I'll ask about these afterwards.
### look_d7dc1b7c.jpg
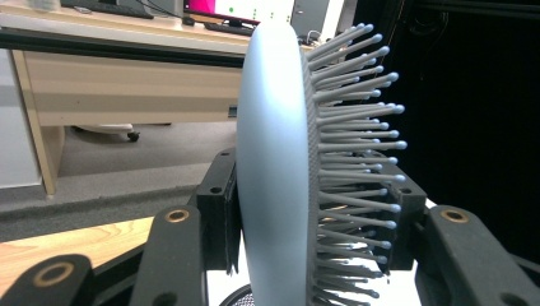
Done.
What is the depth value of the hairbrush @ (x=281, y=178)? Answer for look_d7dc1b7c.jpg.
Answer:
6.5 centimeters
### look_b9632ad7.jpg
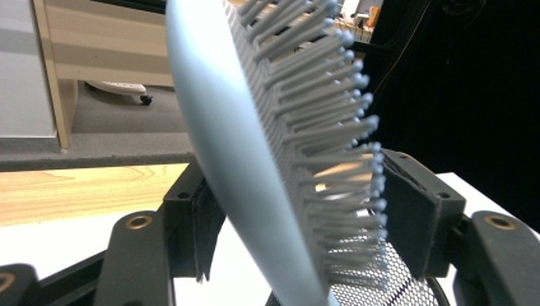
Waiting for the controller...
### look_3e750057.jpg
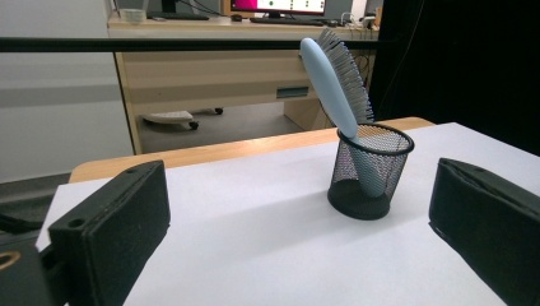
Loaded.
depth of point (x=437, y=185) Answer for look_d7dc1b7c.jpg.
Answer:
129.7 centimeters
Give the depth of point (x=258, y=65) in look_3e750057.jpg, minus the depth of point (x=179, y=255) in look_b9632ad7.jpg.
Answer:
139.9 centimeters
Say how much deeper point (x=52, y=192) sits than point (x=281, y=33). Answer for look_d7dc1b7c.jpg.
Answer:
110.9 centimeters
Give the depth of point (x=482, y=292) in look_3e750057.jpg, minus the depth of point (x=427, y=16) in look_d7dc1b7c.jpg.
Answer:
-92.9 centimeters
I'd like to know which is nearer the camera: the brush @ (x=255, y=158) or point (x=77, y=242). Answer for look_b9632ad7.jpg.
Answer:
the brush @ (x=255, y=158)
